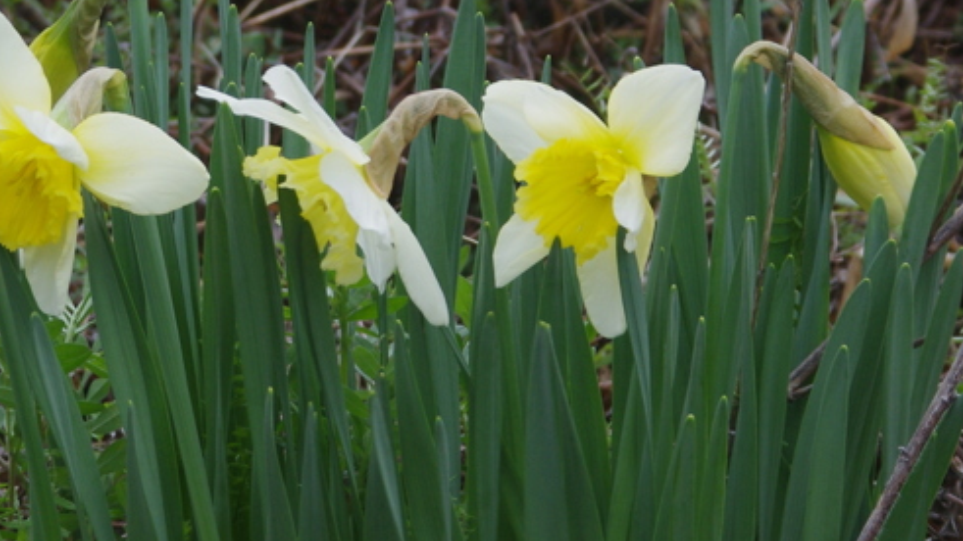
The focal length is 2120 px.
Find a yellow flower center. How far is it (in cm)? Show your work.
Pixel: (312, 206)
Edge pixels: (265, 147), (365, 273)
Size in the image = √((365 − 265)² + (273 − 147)²) = 161 px
Physical size ≈ 4.7 cm
Depth = focal length × physical size / size in the image = 2120 × 4.7 / 161 = 61.9 cm
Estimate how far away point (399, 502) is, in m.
0.665
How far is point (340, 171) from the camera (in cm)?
60.1
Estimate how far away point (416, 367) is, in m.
0.683
